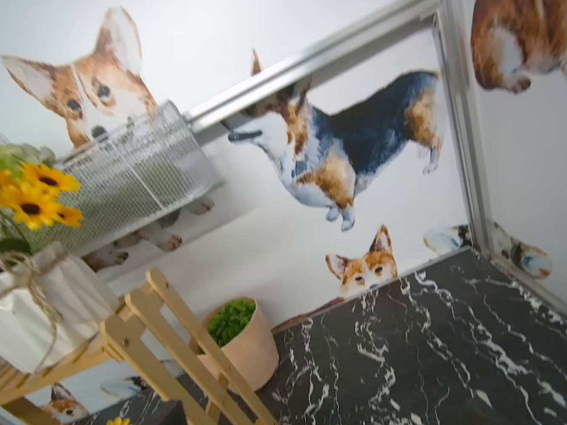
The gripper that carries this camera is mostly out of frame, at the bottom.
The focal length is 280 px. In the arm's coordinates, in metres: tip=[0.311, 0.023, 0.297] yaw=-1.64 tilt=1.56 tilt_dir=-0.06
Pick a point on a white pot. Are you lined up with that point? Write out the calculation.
White pot: at (10, 324)
Going straight down, the gripper lands: below the image
Error right in the image: about -0.247 m
Error up in the image: about 0.108 m
Image right, in the arm's axes = (cos(yaw), sin(yaw)) = (cos(-1.64), sin(-1.64)) = (-0.069, -0.998)
Image up, in the arm's axes = (-sin(yaw), cos(yaw)) = (0.998, -0.069)
Move = error right * image right + error up * image up = -0.247 * (-0.069, -0.998) + 0.108 * (0.998, -0.069) = (0.125, 0.239) m
New position = tip + move = (0.311, 0.023) + (0.125, 0.239) = (0.436, 0.262) m
Distance to move = sqrt(0.125^2 + 0.239^2) = 0.270 m
Lined up (within 0.02 m)? 0.270 >= 0.02, so no
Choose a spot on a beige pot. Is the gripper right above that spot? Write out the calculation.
Beige pot: at (250, 350)
Going straight down, the gripper lands: below the image
Error right in the image: about -0.226 m
Error up in the image: about 0.288 m
Image right, in the arm's axes = (cos(yaw), sin(yaw)) = (cos(-1.64), sin(-1.64)) = (-0.069, -0.998)
Image up, in the arm's axes = (-sin(yaw), cos(yaw)) = (0.998, -0.069)
Move = error right * image right + error up * image up = -0.226 * (-0.069, -0.998) + 0.288 * (0.998, -0.069) = (0.303, 0.206) m
New position = tip + move = (0.311, 0.023) + (0.303, 0.206) = (0.614, 0.229) m
Distance to move = sqrt(0.303^2 + 0.206^2) = 0.366 m
Lined up (within 0.02 m)? 0.366 >= 0.02, so no
